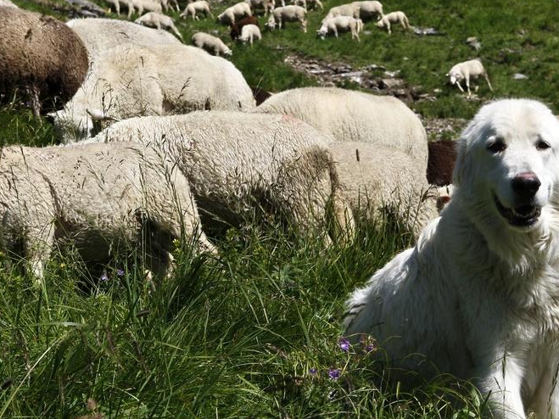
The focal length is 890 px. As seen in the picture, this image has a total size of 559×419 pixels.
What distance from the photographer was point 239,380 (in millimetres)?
4014

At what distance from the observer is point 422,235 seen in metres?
4.74

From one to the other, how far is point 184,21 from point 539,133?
2261cm

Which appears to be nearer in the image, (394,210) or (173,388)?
(173,388)

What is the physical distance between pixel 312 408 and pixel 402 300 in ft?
3.27

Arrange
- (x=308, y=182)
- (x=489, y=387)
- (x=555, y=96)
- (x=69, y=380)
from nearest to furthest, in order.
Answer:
(x=69, y=380)
(x=489, y=387)
(x=308, y=182)
(x=555, y=96)

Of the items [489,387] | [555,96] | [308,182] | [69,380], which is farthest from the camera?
[555,96]

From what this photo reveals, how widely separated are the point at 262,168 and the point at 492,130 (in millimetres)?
3571

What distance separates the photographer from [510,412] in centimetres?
391

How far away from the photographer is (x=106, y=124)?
9020 millimetres

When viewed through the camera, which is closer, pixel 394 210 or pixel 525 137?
pixel 525 137

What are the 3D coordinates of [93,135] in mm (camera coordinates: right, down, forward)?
(-1861, -743, 8958)

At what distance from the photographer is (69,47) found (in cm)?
1094

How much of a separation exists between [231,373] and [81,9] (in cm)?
1793

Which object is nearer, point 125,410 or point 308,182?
point 125,410

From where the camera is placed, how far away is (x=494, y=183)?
415 centimetres

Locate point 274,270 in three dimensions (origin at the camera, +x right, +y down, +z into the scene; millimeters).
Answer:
(-30, 363, 5335)

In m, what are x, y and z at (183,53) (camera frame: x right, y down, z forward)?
(-1.21, -1.96, 11.26)

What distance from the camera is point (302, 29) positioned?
24583mm

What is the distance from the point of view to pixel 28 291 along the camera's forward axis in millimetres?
4601

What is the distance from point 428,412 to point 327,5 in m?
24.8

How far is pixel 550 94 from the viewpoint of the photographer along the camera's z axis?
19563 millimetres

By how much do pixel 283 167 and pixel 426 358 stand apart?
11.5ft
